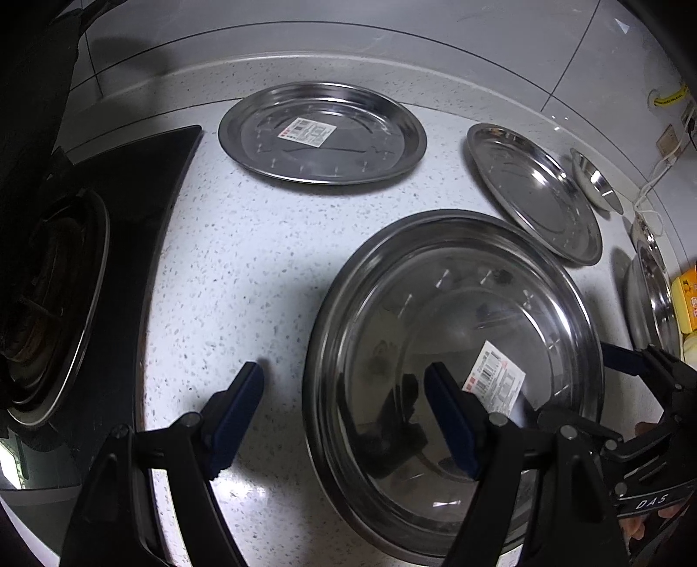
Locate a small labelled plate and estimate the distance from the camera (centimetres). (323,131), 20.5 cm
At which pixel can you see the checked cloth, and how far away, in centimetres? No checked cloth in view.
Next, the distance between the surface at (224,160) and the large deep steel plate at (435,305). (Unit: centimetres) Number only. 18.8
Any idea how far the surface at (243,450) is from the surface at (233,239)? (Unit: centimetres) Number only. 11.9
